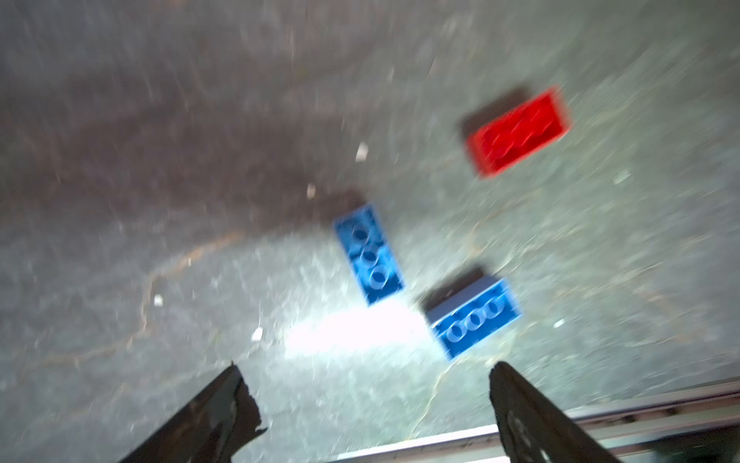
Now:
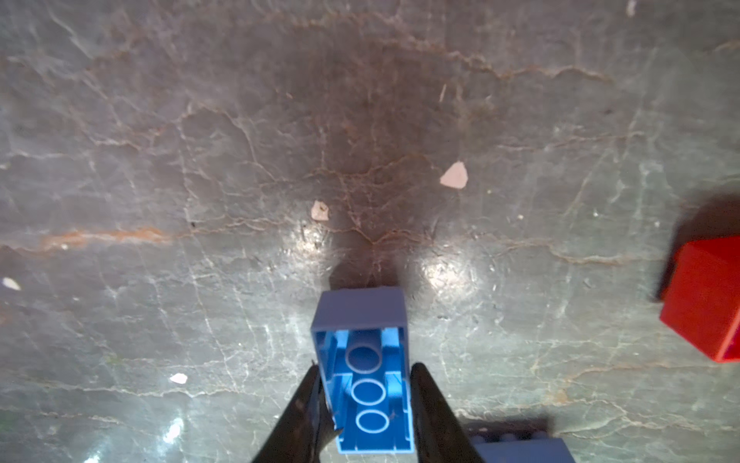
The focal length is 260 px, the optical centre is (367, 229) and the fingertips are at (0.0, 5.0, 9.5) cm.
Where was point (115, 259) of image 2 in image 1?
[216, 258]
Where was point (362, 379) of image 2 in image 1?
[363, 249]
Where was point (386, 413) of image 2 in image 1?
[382, 270]
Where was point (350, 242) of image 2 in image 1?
[328, 201]
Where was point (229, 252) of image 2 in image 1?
[274, 229]
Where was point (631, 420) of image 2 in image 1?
[523, 248]
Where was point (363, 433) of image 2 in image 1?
[375, 290]
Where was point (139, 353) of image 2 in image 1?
[231, 323]
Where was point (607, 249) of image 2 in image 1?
[441, 158]
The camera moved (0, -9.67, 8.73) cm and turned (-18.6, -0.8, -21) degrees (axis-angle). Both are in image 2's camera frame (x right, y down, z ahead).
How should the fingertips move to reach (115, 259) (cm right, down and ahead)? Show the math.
Match in image 1: (216, 258)
Lens distortion: small
Corrected for the turn = (216, 258) rotated by (18.6, 0.8, 21) degrees = (229, 116)
Parallax in y = 116 - 259 = -143 px
Pixels from centre = 116 - 229 = -113 px
Depth = (focal length * move down - pixels from centre * move ahead) / parallax = (260 * (-9.67) - (-113) * 8.73) / (-143) = (-2514.2 - (-986.49)) / (-143) = -1527.71 / (-143) = 10.7 cm
Right of the camera = (x - centre x) * depth / focal length = (115 - 367) * 10.7 / 260 = -10.4 cm
Down from the camera = (y - centre y) * depth / focal length = (259 - 229) * 10.7 / 260 = 1.2 cm
Offset = (right, down, depth) - fingertips = (-10.4, 1.2, 10.7) - (0.0, 5.0, 9.5) = (-10.4, -3.8, 1.2) cm
Would closing now pinch that exact spot? no
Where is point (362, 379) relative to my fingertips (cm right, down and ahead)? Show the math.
Match in image 1: (363, 249)
Lens distortion: small
Corrected for the turn = (363, 249) rotated by (18.6, 0.8, 21) degrees = (375, 163)
Parallax in y = 163 - 379 = -216 px
Pixels from centre = 163 - 229 = -66 px
Depth = (focal length * move down - pixels from centre * move ahead) / parallax = (260 * (-9.67) - (-66) * 8.73) / (-216) = (-2514.2 - (-576.18)) / (-216) = -1938.02 / (-216) = 9.0 cm
Right of the camera ~ -0.2 cm
Down from the camera ~ 4.8 cm
Offset = (right, down, depth) - fingertips = (-0.2, 4.8, 9.0) - (0.0, 5.0, 9.5) = (-0.2, -0.2, -0.5) cm
Would closing now pinch that exact spot? yes
